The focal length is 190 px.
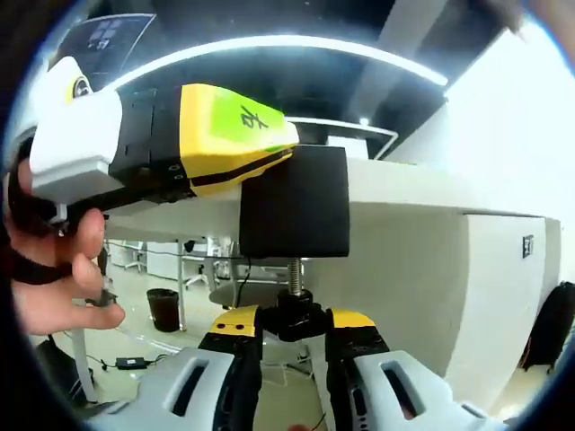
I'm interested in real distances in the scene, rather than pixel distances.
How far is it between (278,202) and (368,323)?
7.4cm

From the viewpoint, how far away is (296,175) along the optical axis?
83 millimetres

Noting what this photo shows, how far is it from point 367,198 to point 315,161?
0.103 ft

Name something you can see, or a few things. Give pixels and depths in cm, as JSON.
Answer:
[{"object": "black knob", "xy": [292, 308], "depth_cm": 9.1}, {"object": "bin", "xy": [165, 308], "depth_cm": 93.0}, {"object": "white desk", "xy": [403, 193], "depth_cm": 9.2}, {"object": "black fixture", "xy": [295, 202], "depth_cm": 8.2}]

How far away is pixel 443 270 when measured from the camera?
0.389ft

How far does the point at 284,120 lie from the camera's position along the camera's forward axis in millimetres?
66

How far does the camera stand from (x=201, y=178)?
62 mm

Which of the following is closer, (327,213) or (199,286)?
(327,213)

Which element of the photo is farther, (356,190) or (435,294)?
(435,294)

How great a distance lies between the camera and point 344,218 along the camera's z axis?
8.2cm

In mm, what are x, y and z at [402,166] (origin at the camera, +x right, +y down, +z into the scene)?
(61, -28, 93)

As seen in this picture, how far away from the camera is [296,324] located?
0.293ft

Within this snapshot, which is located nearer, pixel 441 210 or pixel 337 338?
pixel 337 338

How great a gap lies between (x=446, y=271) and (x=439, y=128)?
2.972 metres

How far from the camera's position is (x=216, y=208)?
10.1 cm

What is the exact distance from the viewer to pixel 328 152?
85mm

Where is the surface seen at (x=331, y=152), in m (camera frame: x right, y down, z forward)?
(0.017, -0.031, 0.086)
